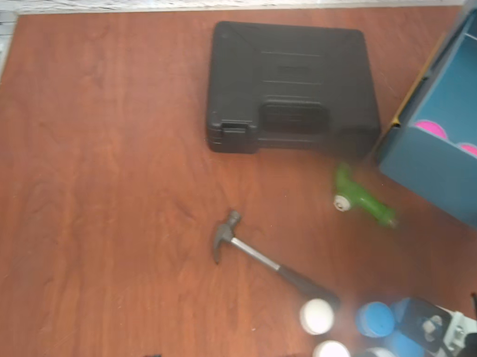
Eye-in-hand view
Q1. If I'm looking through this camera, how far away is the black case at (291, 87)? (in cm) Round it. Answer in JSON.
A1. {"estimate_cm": 42}

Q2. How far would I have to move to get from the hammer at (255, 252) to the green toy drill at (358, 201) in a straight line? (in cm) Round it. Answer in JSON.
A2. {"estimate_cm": 15}

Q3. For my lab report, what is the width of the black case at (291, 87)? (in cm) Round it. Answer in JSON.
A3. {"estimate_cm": 22}

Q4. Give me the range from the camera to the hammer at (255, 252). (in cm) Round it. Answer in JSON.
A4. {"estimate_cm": 39}

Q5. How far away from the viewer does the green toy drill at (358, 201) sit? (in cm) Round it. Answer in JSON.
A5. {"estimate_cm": 41}

